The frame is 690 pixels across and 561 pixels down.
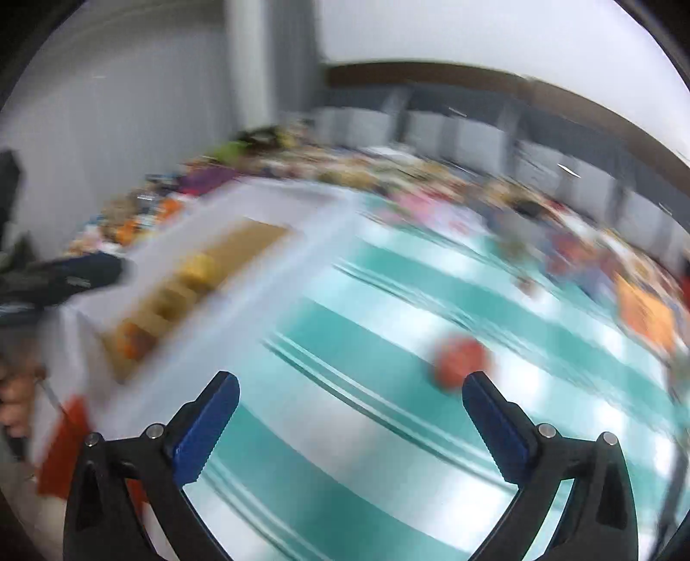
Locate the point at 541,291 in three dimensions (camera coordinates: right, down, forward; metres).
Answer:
(0.339, -0.009, 0.378)

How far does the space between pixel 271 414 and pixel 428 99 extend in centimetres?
144.6

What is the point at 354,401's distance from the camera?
27.4cm

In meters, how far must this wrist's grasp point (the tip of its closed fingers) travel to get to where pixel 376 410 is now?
0.162

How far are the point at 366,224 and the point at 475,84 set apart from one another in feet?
3.859

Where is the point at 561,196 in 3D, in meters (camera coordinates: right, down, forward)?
(0.947, -0.447, 0.837)

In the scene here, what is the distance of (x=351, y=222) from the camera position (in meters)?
0.420

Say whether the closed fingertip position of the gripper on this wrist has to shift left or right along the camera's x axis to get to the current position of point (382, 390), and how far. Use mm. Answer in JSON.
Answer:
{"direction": "right", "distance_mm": 36}

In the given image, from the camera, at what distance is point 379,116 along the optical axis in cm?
119.5

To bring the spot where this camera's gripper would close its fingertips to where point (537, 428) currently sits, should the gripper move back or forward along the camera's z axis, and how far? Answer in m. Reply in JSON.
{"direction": "back", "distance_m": 0.069}

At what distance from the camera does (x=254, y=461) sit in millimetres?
223

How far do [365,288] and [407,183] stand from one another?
0.684 m

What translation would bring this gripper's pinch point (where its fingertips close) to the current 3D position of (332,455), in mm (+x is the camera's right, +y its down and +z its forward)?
(-18, 121, 101)

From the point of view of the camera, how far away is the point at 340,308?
37.5 centimetres

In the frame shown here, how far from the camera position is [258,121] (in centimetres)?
148.3

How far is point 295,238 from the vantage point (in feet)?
1.069

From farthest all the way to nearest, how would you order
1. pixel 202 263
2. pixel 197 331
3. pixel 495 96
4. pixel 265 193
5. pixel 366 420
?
pixel 495 96
pixel 265 193
pixel 202 263
pixel 366 420
pixel 197 331

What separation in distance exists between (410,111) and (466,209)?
968mm

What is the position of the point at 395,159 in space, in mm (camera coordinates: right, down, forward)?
(221, -652, 1124)

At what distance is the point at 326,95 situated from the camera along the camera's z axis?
4.423 feet

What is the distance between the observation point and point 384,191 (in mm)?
904

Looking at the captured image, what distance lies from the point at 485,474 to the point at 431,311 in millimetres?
230

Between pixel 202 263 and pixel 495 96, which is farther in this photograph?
pixel 495 96

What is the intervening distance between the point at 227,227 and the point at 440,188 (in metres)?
0.739

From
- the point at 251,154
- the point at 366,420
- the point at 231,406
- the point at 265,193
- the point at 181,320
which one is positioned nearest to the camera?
the point at 231,406

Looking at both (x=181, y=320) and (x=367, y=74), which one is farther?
(x=367, y=74)

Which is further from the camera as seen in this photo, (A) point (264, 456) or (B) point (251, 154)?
(B) point (251, 154)
